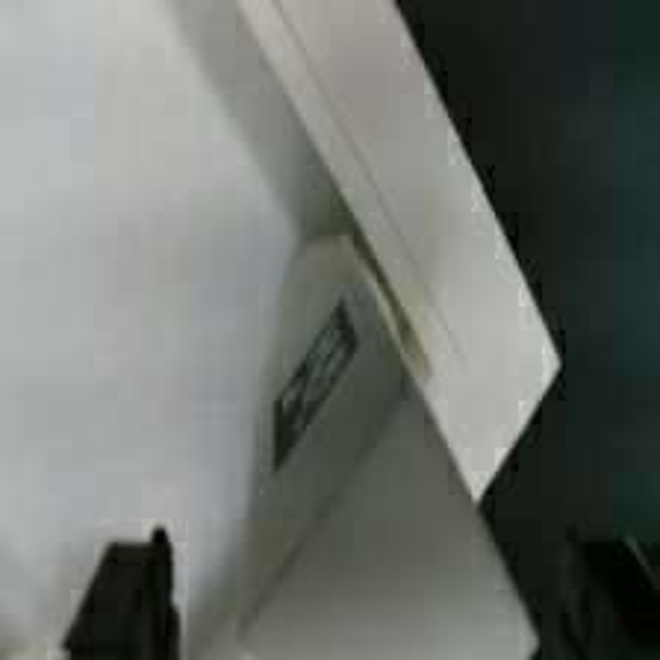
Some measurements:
Can you tell if pixel 490,195 is closer to the camera than the white leg at 340,369? Reply YES or NO.
Answer:
NO.
Can you tell if pixel 455,408 is closer to the camera than pixel 584,128? Reply YES or NO.
Answer:
YES.
Can you tell if pixel 375,69 is closer to the camera than the white panel at 134,266? Reply YES or NO.
Answer:
YES.
Camera distance of pixel 213,131? I need it in inches. No need to be exact. Tell me briefly.
Answer:
5 inches.
dist the white panel at 134,266 to the white leg at 340,369? I need it in inches. No need to be exact. Tell me briefly.
Answer:
About 3 inches apart.
Say whether pixel 225,119 is located less than 7 inches from the camera that shot this. Reply YES or NO.
Answer:
YES.
How far away does pixel 593,83 sit from the point where this was shot? I need it in inches. No need to be exact. Answer in a sentence.
Answer:
The depth is 6 inches.
I'm wondering how far pixel 490,195 is from pixel 455,408. I need it in inches. No need to be exact. Tell me briefly.
Answer:
Just about 2 inches.
